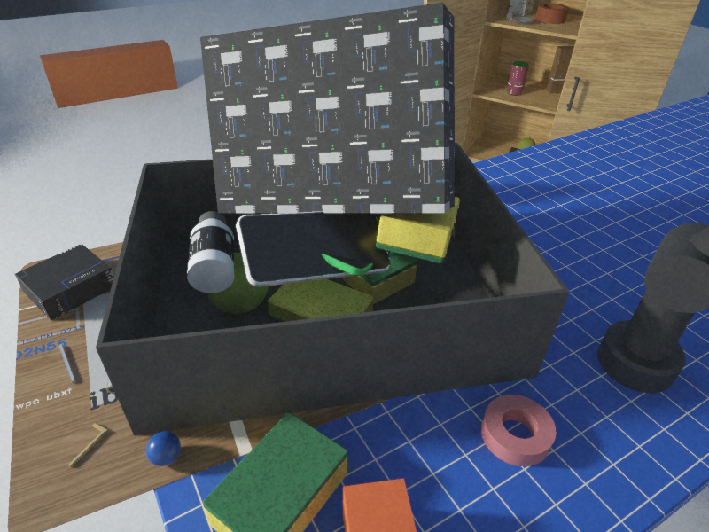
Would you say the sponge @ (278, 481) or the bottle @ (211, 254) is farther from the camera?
The bottle
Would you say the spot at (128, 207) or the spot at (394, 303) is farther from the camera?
The spot at (128, 207)
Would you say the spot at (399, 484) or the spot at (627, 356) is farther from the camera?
The spot at (627, 356)
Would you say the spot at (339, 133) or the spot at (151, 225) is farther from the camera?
The spot at (151, 225)
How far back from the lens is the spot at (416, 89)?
Around 48.2 centimeters
